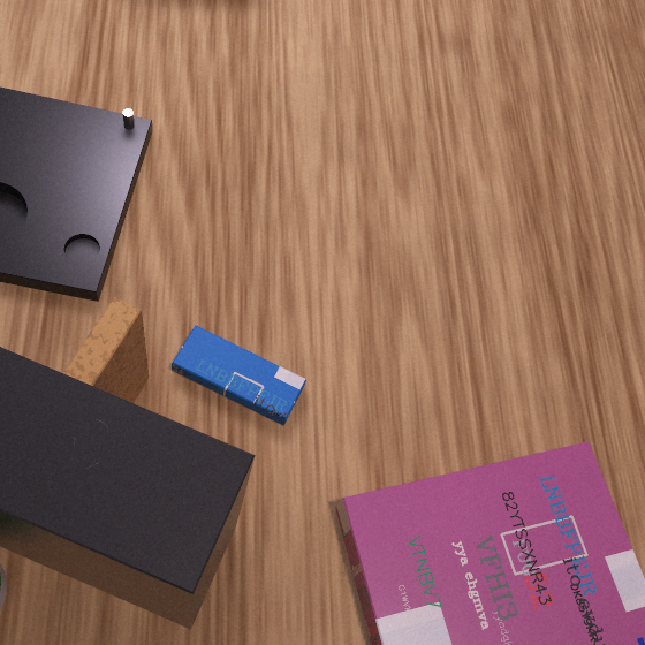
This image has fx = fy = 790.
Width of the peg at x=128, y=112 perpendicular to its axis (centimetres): 0.7 cm
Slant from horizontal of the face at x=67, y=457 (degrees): 0 degrees
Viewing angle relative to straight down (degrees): 28 degrees
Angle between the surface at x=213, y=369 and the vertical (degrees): 90 degrees
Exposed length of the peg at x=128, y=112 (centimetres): 1.3 cm
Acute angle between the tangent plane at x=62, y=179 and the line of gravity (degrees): 90 degrees
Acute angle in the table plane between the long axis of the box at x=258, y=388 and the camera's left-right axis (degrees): 25 degrees
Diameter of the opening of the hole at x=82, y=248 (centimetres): 2.2 cm
